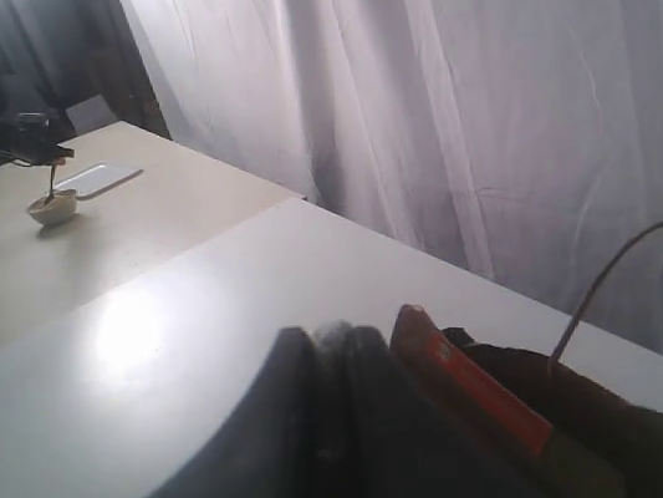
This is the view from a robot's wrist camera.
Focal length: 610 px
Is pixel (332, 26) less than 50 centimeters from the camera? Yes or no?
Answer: No
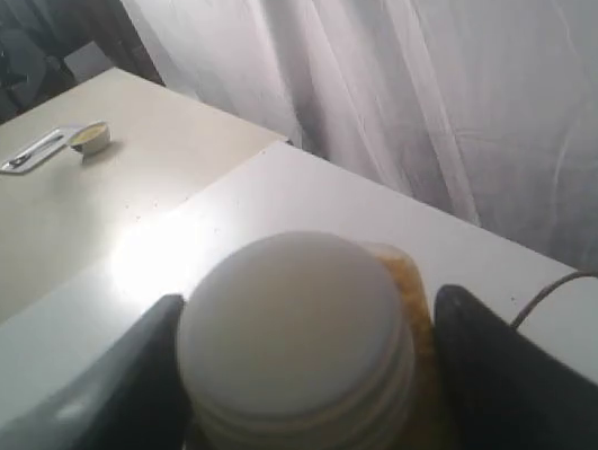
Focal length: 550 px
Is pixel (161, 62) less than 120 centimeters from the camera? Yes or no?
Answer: No
